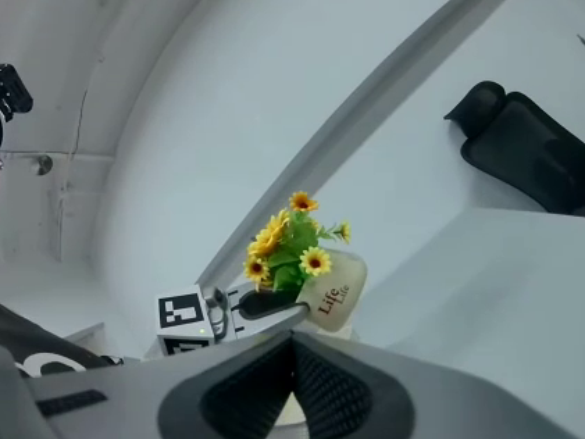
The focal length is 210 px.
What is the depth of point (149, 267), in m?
1.373
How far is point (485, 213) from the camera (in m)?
0.584
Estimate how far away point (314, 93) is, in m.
0.815
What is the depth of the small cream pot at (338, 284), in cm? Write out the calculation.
Real size ≈ 6.8 cm
Edge pixels: (311, 278), (357, 301)
Apparent size = √((357 - 311)² + (301 - 278)²) = 51 px
Distance from the camera = focal length · real size / apparent size = 210 · 6.8 / 51 = 28.0 cm
